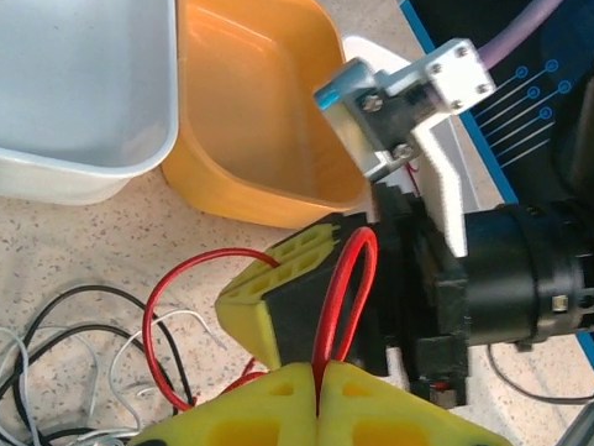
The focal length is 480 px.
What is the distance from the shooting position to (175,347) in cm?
29.8

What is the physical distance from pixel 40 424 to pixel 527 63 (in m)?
0.740

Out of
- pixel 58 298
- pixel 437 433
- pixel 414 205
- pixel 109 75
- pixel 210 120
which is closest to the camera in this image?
pixel 437 433

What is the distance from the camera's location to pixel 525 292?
7.09 inches

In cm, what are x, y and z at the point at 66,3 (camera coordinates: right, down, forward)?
(-17.5, -16.7, 36.4)

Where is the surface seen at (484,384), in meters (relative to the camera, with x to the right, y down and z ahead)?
(0.187, 0.161, 0.472)

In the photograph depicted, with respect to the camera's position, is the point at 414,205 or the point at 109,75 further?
the point at 109,75

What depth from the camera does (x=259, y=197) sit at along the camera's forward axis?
0.323m

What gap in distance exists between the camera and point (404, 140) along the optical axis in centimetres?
16.5

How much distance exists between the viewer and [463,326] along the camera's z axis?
0.521 ft

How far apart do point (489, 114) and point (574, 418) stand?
0.450m

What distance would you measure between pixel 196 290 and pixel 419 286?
0.194 metres

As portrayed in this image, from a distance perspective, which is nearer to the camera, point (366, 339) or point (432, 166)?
point (432, 166)

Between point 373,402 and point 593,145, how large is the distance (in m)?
0.135

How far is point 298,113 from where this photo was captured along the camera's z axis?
0.469 m

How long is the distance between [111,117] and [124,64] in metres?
0.050

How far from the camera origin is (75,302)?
28.0 cm

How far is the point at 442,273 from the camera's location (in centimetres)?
15.7

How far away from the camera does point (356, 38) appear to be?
1.603 feet

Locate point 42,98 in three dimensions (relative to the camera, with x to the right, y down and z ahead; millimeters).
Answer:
(-168, -83, 320)

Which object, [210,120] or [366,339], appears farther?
[210,120]

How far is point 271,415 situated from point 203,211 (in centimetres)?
30.0

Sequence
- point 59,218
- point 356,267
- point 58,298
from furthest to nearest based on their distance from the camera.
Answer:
point 59,218 > point 58,298 > point 356,267
